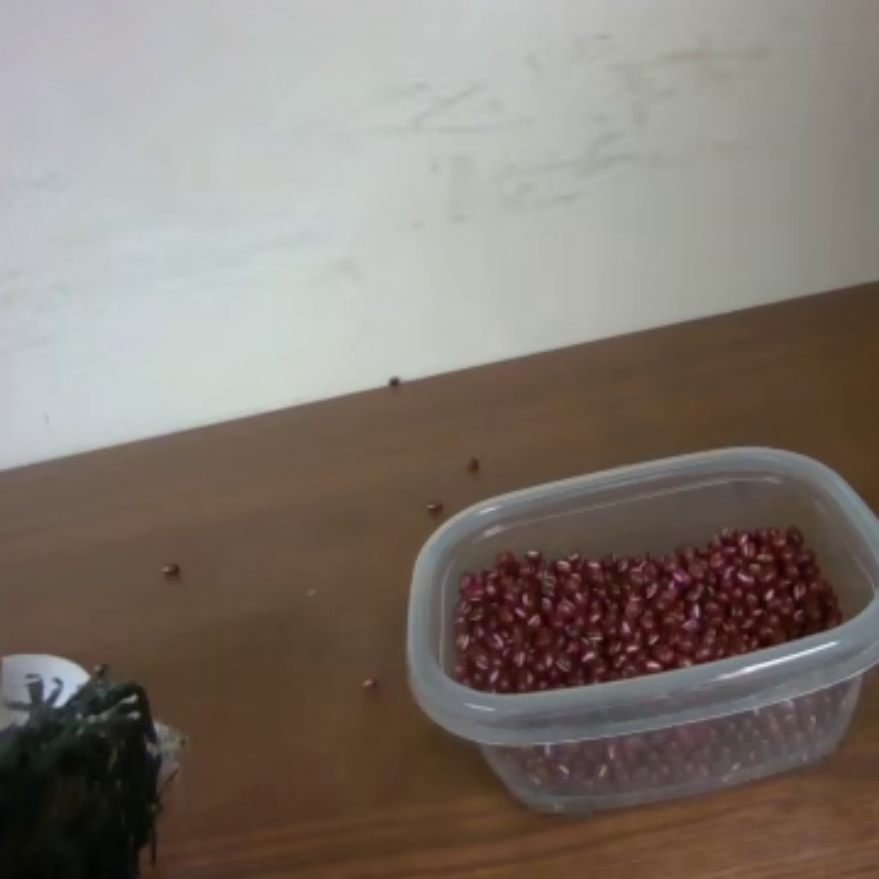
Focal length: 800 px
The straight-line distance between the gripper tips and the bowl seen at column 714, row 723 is 166 mm.
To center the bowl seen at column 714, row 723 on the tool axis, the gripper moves 51 mm to the right and 110 mm down.
